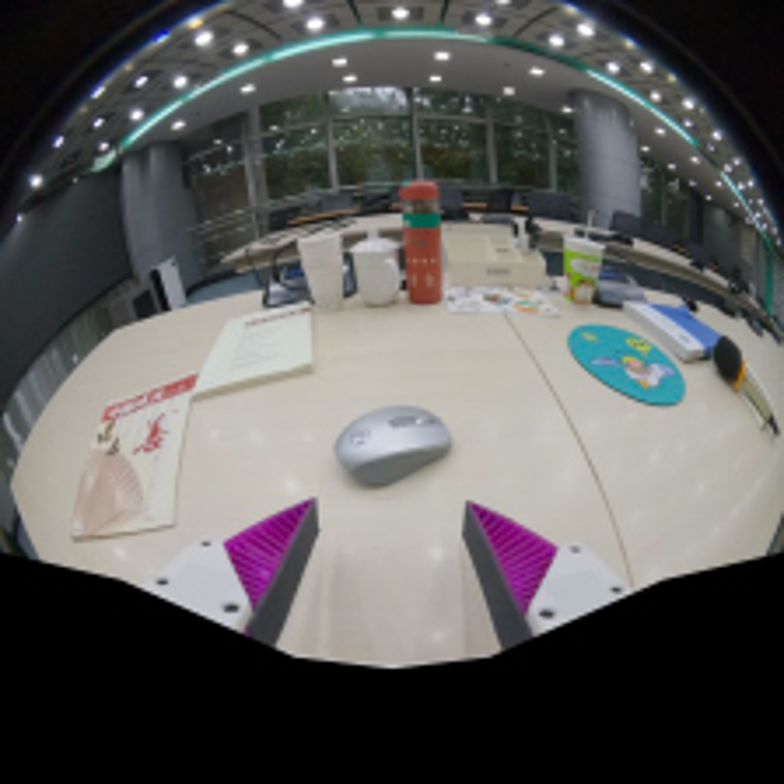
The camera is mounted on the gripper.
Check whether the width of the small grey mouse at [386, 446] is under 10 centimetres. yes
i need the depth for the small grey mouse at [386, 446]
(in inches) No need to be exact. 9
